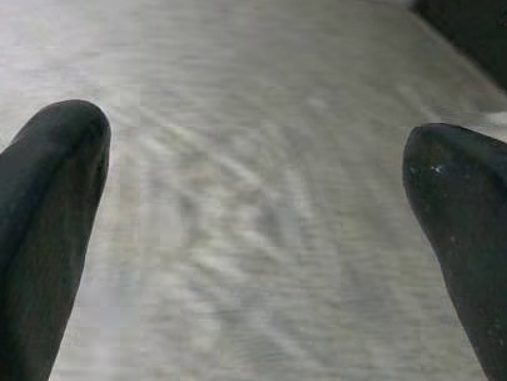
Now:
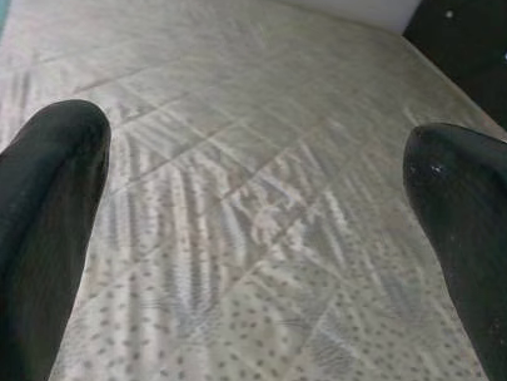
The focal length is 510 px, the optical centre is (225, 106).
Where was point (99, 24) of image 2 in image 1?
[63, 10]
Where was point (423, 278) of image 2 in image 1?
[388, 264]
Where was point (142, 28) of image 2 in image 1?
[110, 12]
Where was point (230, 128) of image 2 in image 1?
[189, 110]
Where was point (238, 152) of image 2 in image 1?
[194, 134]
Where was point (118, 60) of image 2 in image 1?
[76, 45]
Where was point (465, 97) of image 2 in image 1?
[473, 70]
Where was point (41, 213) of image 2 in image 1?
on the gripper
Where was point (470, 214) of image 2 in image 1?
on the gripper
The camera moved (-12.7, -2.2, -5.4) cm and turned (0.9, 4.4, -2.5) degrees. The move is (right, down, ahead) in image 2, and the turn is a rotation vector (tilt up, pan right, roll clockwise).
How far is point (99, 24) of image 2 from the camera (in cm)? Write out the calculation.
Match in image 1: (63, 10)
Lens distortion: small
With the camera's turn undone = (63, 10) rotated by (-0.9, -4.4, 2.5) degrees = (24, 8)
Shift in x = 24 - 99 = -75 px
Pixels from centre = 24 - 225 = -201 px
Depth = (focal length · move right - pixels from centre · move ahead) / shift = (510 · (-12.7) - (-201) · (-5.4)) / (-75) = (-6477 - 1085.4) / (-75) = -7562.4 / (-75) = 100.8 cm
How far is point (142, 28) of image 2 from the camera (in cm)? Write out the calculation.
Match in image 1: (110, 12)
Lens distortion: small
With the camera's turn undone = (110, 12) rotated by (-0.9, -4.4, 2.5) degrees = (73, 13)
Shift in x = 73 - 142 = -69 px
Pixels from centre = 73 - 225 = -152 px
Depth = (focal length · move right - pixels from centre · move ahead) / shift = (510 · (-12.7) - (-152) · (-5.4)) / (-69) = (-6477 - 820.8) / (-69) = -7297.8 / (-69) = 105.8 cm
